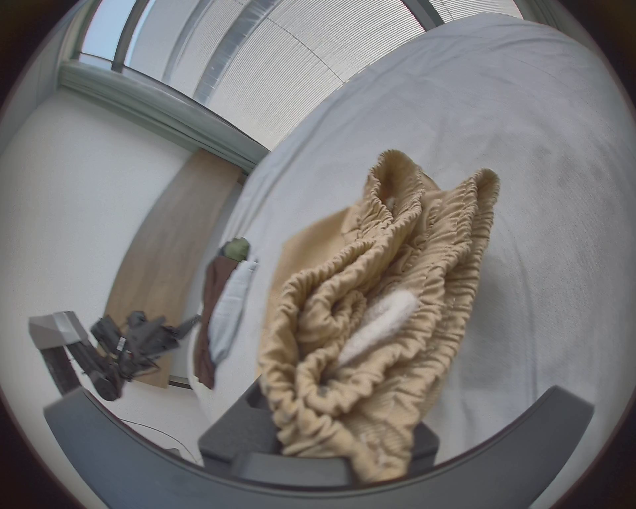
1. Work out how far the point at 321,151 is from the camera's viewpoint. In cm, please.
39.2
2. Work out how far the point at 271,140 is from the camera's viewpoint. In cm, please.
109.6
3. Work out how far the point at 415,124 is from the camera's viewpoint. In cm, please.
19.3
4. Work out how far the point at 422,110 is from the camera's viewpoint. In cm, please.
19.3
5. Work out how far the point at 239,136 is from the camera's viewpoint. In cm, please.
98.5
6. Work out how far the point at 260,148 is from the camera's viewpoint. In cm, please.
108.9
